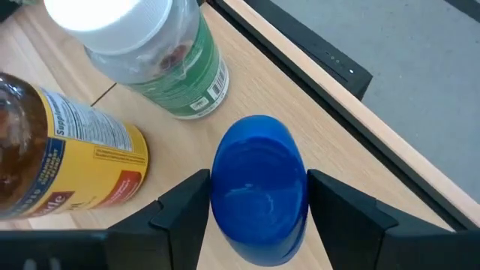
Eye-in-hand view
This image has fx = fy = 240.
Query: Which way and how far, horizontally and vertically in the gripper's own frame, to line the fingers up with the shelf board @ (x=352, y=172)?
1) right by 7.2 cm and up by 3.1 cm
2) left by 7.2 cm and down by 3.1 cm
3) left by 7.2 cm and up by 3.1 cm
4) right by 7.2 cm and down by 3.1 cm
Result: 4
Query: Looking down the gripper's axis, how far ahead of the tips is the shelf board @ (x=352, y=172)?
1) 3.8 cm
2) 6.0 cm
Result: 2
